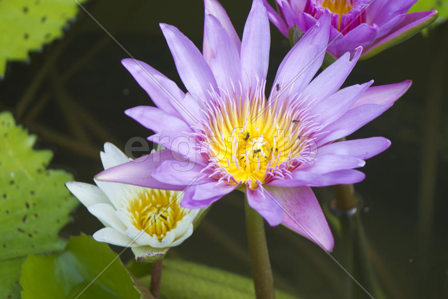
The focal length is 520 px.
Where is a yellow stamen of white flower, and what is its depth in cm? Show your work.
Position in the image: (154, 211)
Edges: (126, 203), (183, 217)
Size in the image = sqrt((183 - 126)^2 + (217 - 203)^2) = 59 px
Actual size: about 2.8 cm
Distance = focal length * actual size / size in the image = 520 * 2.8 / 59 = 24.7 cm
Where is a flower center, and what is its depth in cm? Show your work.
Position in the image: (254, 139)
Edges: (199, 138), (309, 139)
Size in the image = sqrt((309 - 199)^2 + (139 - 138)^2) = 110 px
Actual size: about 5.3 cm
Distance = focal length * actual size / size in the image = 520 * 5.3 / 110 = 25.1 cm
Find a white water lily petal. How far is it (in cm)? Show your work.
Position in the image: (113, 237)
Edges: (95, 232), (137, 244)
Size in the image = sqrt((137 - 95)^2 + (244 - 232)^2) = 44 px
Actual size: about 2.0 cm
Distance = focal length * actual size / size in the image = 520 * 2.0 / 44 = 23.6 cm
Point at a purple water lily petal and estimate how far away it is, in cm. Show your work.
Position in the image: (321, 178)
Edges: (268, 183), (365, 175)
Size in the image = sqrt((365 - 268)^2 + (183 - 175)^2) = 97 px
Actual size: about 3.8 cm
Distance = focal length * actual size / size in the image = 520 * 3.8 / 97 = 20.4 cm
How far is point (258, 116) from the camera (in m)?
0.26
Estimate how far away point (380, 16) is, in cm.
24.7
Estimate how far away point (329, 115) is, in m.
0.23
